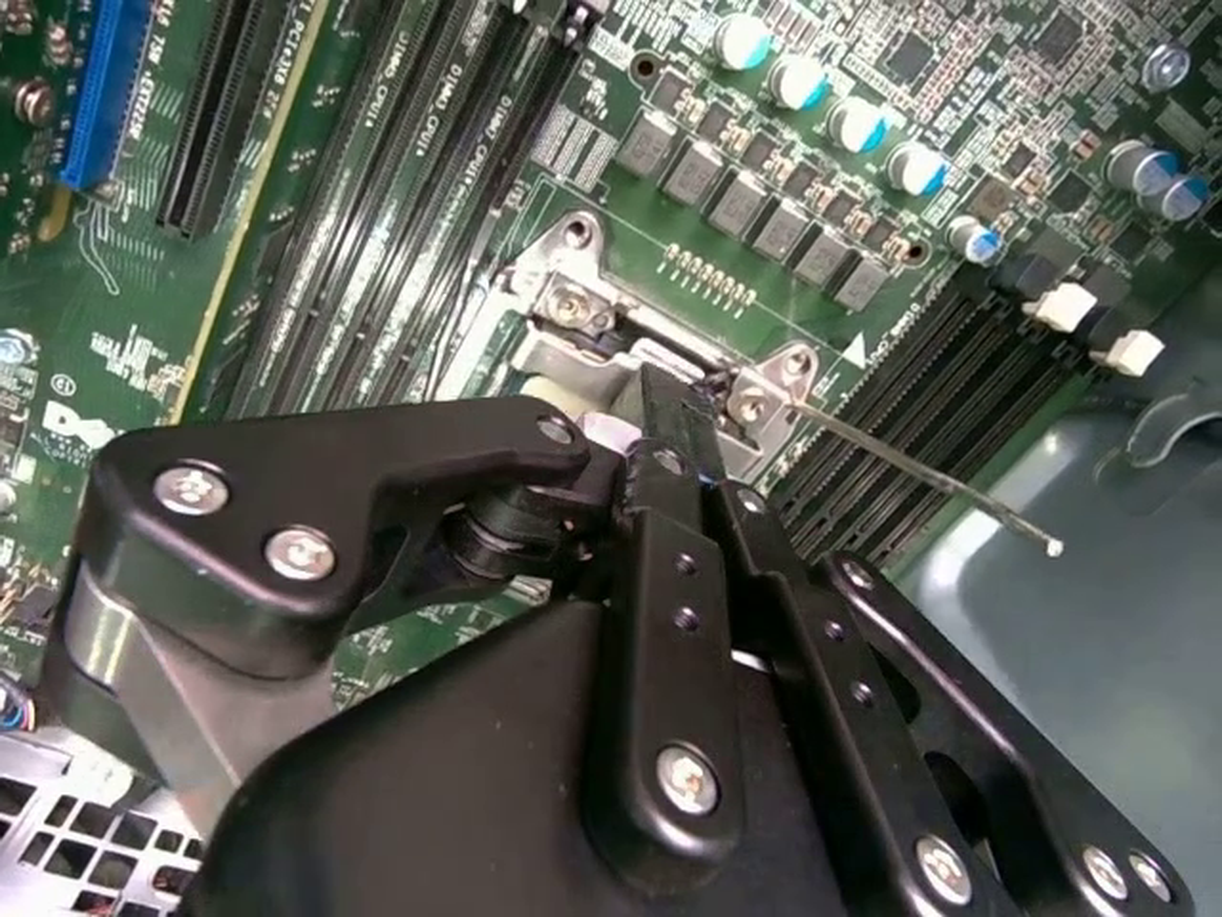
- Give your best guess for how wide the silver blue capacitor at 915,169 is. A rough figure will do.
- 1 cm
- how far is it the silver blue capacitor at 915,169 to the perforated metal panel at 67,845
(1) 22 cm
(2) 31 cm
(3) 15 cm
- 2
